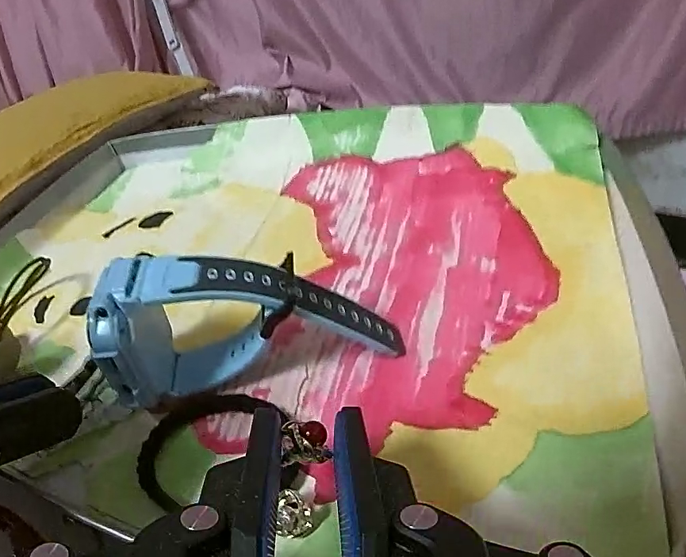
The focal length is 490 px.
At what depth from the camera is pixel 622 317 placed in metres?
0.173

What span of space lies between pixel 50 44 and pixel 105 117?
1.180m

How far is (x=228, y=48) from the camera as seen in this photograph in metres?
1.263

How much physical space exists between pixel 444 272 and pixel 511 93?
1.079 meters

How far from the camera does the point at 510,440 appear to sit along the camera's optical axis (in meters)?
0.143

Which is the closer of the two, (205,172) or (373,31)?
(205,172)

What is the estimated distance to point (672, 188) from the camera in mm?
1101

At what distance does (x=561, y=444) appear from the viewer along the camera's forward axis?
0.138 meters

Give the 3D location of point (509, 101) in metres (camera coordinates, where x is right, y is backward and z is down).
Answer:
(0.426, -1.127, -0.448)

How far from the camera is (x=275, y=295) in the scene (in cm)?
15.1

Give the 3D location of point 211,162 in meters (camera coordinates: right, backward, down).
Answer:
(-0.088, -0.316, -0.079)

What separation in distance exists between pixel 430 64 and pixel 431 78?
0.040 meters

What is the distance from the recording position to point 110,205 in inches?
12.36

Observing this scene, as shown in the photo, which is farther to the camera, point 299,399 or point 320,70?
point 320,70

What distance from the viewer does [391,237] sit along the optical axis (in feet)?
0.777

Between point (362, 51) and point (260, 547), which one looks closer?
point (260, 547)

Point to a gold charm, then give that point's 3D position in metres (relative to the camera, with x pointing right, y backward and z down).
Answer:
(294, 515), at (-0.013, -0.129, 0.068)

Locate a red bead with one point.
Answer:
(306, 441)

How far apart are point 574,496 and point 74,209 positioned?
0.340 metres
